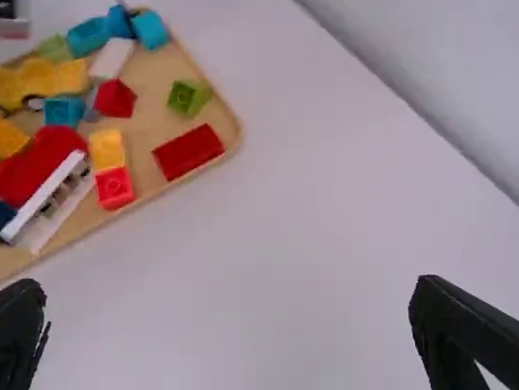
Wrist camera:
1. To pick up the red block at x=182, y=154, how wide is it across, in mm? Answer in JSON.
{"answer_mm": 34}
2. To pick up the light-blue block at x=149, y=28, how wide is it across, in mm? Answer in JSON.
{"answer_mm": 35}
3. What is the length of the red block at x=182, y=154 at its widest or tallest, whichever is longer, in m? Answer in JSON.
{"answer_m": 0.062}
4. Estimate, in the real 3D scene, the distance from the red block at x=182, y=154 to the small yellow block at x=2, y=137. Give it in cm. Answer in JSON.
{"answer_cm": 19.6}
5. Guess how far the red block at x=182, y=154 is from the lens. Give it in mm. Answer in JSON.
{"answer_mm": 380}
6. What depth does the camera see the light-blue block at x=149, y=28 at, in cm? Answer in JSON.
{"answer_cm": 47.2}
